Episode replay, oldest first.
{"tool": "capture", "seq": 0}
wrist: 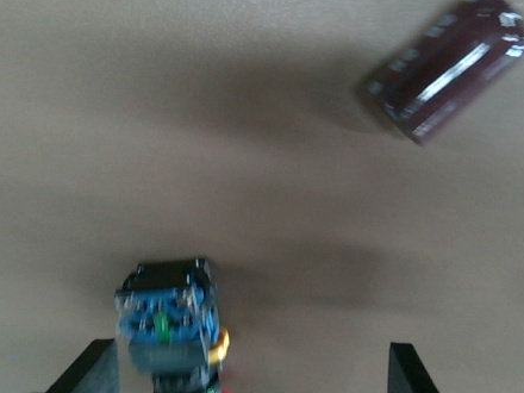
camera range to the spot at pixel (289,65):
17.9 cm
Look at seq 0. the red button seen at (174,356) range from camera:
19.6 cm
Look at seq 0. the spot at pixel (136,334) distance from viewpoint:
19.4 cm
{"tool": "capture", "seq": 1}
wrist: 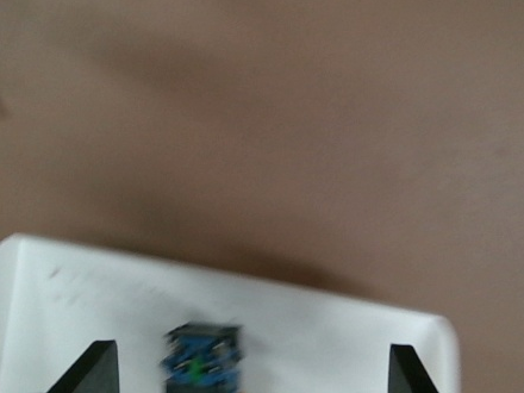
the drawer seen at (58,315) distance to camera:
28.7 cm
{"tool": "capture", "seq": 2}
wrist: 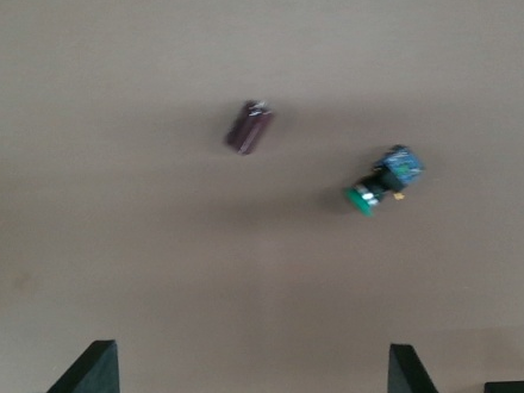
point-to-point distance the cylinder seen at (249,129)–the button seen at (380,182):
14.6 cm
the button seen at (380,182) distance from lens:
47.4 cm
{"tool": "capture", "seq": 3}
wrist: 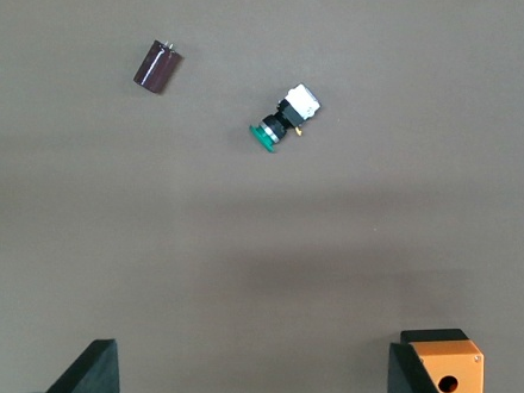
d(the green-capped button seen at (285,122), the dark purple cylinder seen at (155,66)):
15.2 cm
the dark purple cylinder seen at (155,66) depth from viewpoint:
50.0 cm
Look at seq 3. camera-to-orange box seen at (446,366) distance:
49.6 cm
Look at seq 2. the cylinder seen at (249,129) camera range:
46.4 cm
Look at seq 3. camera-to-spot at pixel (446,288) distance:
54.5 cm
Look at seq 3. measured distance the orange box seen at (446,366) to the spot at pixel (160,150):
39.9 cm
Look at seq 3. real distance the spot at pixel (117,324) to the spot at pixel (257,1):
41.6 cm
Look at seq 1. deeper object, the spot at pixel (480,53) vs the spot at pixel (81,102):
the spot at pixel (81,102)
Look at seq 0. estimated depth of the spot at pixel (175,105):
18.8 cm
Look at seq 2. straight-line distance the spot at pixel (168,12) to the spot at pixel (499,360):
54.5 cm
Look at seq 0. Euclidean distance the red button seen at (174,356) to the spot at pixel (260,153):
9.2 cm
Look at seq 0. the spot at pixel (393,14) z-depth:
16.9 cm
